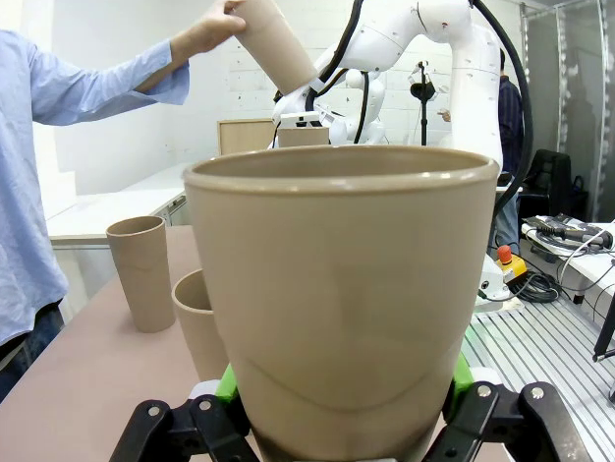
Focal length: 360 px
Does point x=28, y=415 appear closer to the camera than point x=19, y=286 in this picture?
Answer: Yes
Does point x=133, y=158 appear closer to the camera than point x=240, y=68 in this picture?
Answer: Yes
Does point x=154, y=172 appear closer to the camera than point x=611, y=274 in this picture?
Answer: No
Could you estimate how far point x=122, y=168 is from the camera? No need to be exact.
Answer: 8 ft
What is the true 3D distance from point x=28, y=415 to point x=133, y=158? No need to be exact.
Answer: 8 ft
